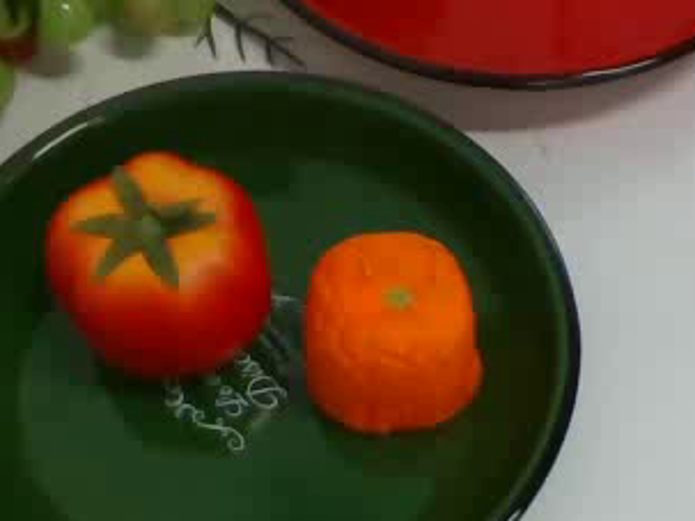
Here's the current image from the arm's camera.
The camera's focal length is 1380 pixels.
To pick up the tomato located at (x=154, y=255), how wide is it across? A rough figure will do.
7 centimetres
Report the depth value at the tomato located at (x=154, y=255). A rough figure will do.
44 centimetres
